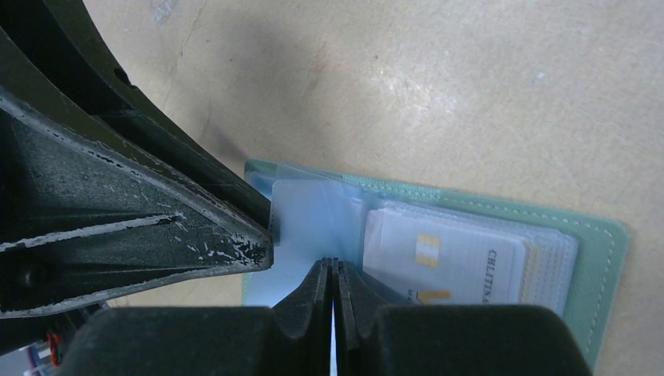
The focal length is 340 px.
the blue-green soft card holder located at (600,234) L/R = right
